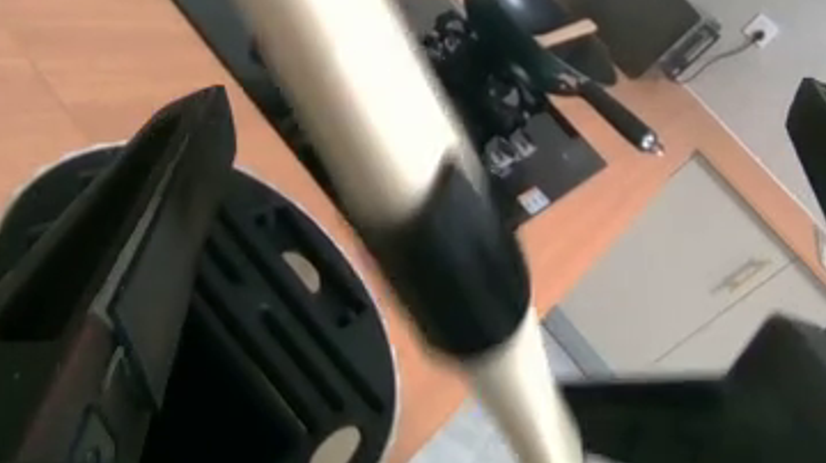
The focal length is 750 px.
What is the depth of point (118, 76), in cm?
61.6
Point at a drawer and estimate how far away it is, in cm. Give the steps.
Location: (696, 255)
Opposite edges: (591, 343), (745, 205)
Size in the image = sqrt((745 - 591)^2 + (343 - 205)^2) = 207 px
Actual size: about 60.8 cm
Depth = focal length * actual size / size in the image = 750 * 60.8 / 207 = 220.3 cm
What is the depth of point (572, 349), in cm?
223.9
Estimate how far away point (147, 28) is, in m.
0.69
